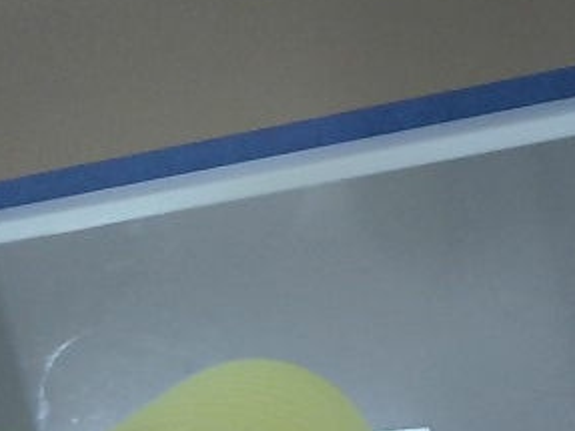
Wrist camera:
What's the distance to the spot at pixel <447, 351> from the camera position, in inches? About 11.3 inches.
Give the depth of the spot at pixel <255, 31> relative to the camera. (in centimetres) About 27.7 centimetres.
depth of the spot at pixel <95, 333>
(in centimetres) About 30.7 centimetres.
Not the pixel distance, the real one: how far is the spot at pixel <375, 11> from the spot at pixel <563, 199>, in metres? About 0.079 metres.
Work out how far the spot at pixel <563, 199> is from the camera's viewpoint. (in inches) About 10.7 inches.
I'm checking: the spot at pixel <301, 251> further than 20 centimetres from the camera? Yes.
